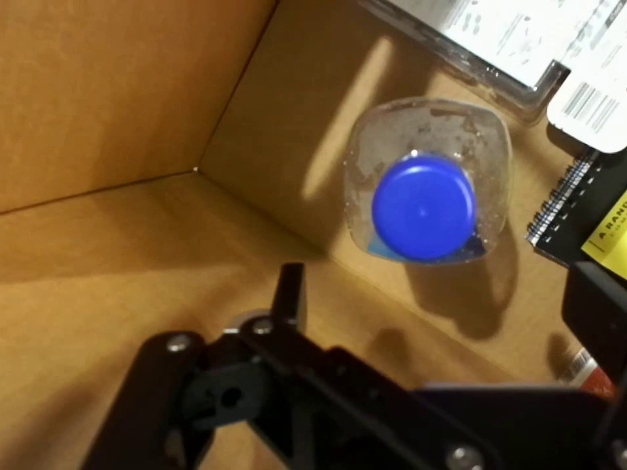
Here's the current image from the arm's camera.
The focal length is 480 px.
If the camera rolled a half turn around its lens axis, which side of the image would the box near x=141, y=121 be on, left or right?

right

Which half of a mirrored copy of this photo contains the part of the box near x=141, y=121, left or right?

right

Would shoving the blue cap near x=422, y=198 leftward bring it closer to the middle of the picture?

yes

